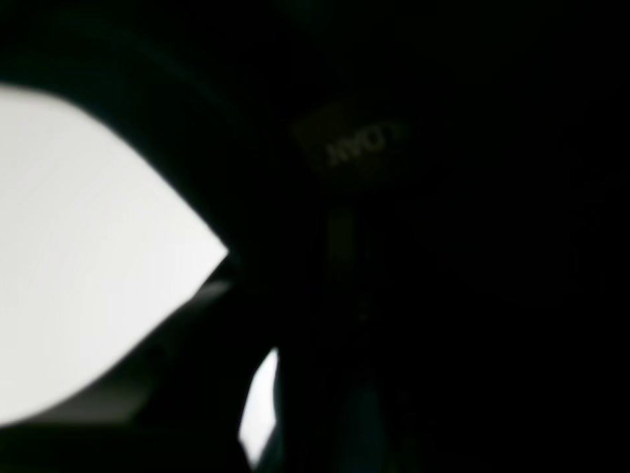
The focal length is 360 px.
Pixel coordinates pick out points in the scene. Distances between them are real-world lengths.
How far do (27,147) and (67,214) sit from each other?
26 mm

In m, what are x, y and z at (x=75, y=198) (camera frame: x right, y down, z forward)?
(-0.085, -0.014, 0.127)

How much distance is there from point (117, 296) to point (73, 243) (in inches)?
1.02

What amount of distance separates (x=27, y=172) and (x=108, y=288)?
51 mm

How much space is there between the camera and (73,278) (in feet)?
0.454

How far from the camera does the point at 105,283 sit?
5.25 inches

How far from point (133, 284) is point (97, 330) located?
33mm

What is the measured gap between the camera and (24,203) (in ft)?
0.444

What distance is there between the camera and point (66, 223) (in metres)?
0.131

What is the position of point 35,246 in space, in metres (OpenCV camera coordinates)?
(-0.110, 0.004, 0.140)

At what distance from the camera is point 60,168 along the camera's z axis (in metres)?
0.124

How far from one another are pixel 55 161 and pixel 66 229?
0.025 m

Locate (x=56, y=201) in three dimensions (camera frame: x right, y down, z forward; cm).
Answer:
(-9.4, -1.3, 13.0)

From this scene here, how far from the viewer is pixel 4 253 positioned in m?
0.148

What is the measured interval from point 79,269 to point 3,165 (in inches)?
1.84

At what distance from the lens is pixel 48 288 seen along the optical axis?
145mm

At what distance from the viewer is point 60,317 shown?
148 millimetres

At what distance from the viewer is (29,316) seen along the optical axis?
155mm
